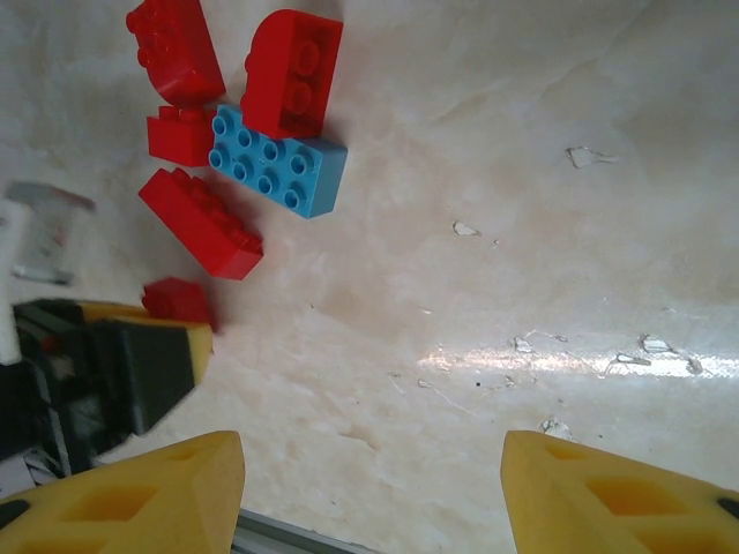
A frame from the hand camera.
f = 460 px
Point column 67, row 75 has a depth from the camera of 30 cm.
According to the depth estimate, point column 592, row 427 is 19 cm from the camera.
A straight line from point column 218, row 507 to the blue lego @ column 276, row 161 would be 15 cm long.
